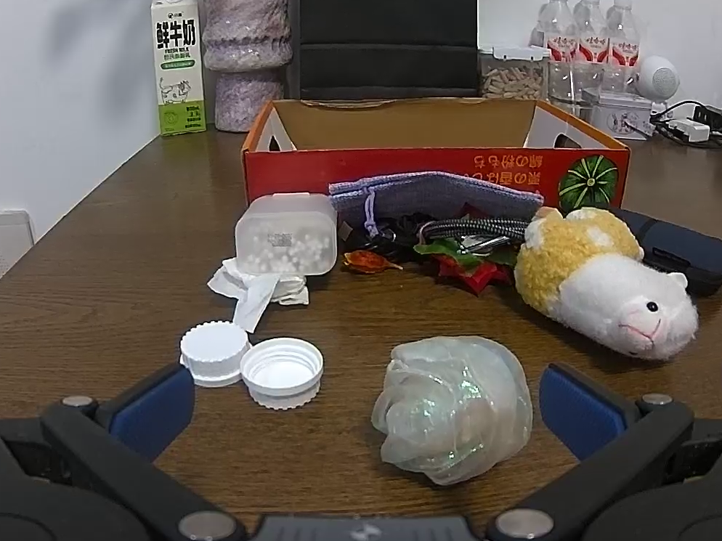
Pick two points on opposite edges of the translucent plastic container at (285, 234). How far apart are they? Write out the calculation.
Physical size ≈ 6.4 cm
Opposite edges: (235, 234), (336, 234)
Apparent size = 336 - 235 = 101 px
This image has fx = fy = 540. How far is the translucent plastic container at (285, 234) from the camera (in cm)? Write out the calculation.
Distance from the camera = focal length × physical size / apparent size = 540 × 6.4 / 101 = 34.2 cm
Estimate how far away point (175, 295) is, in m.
0.354
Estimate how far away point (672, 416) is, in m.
0.084
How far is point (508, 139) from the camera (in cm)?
65.6
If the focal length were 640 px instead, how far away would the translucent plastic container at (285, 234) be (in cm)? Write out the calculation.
Distance from the camera = focal length × physical size / apparent size = 640 × 6.4 / 101 = 40.6 cm
